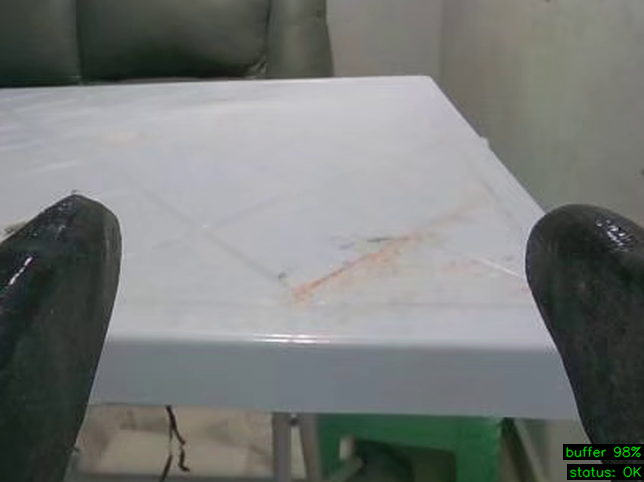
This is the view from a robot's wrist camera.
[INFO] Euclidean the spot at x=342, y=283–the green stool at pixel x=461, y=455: 91.7 cm
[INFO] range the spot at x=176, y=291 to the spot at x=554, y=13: 91.6 cm
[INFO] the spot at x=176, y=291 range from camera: 33.8 cm
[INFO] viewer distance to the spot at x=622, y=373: 8.1 cm
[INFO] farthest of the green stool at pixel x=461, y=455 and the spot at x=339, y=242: the green stool at pixel x=461, y=455
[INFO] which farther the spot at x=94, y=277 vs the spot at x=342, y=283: the spot at x=342, y=283
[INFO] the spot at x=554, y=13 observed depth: 103.2 cm
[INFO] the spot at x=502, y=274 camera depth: 35.8 cm
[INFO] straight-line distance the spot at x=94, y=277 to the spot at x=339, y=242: 31.5 cm
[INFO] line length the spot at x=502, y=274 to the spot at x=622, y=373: 28.4 cm
